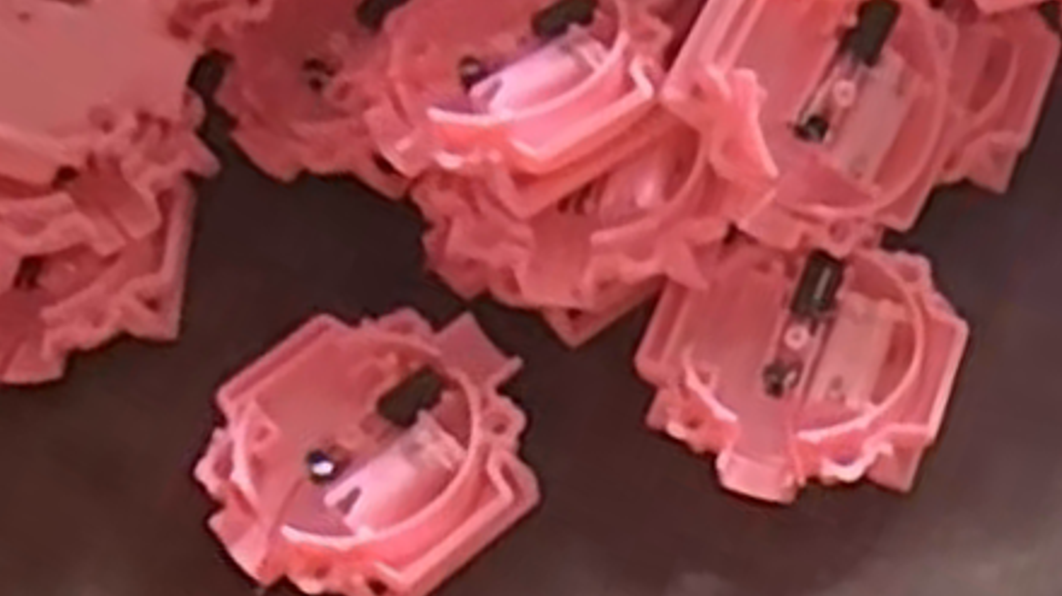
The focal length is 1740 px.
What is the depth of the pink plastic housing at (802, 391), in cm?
30.0
